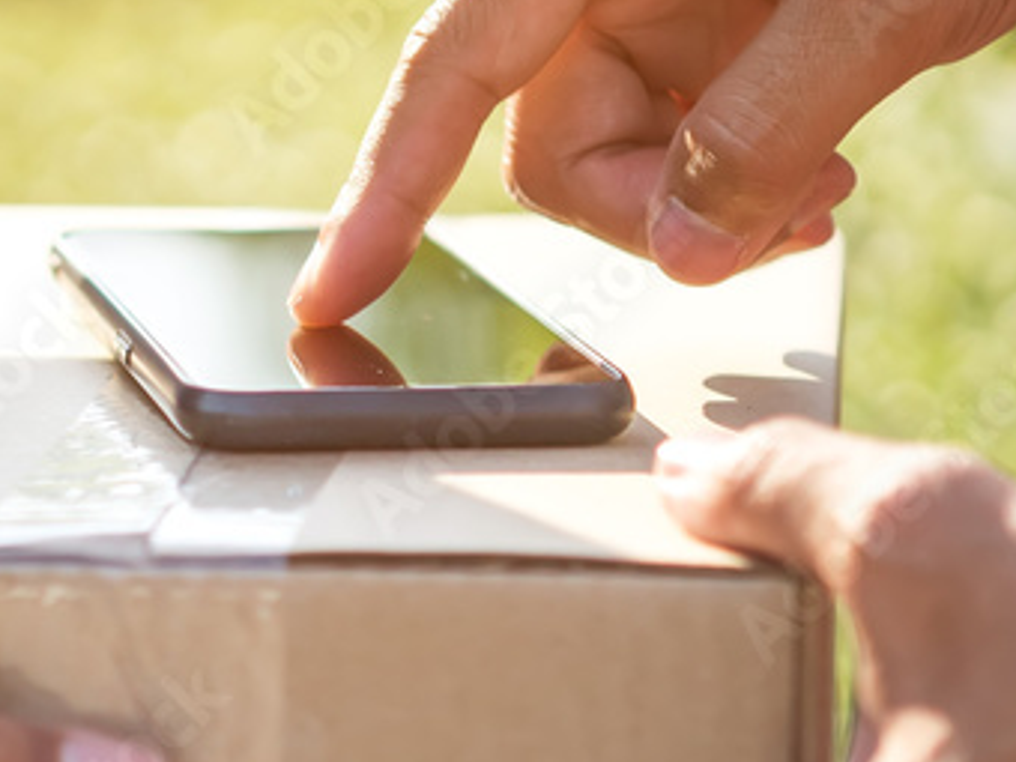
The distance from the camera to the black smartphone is 60.4 centimetres.
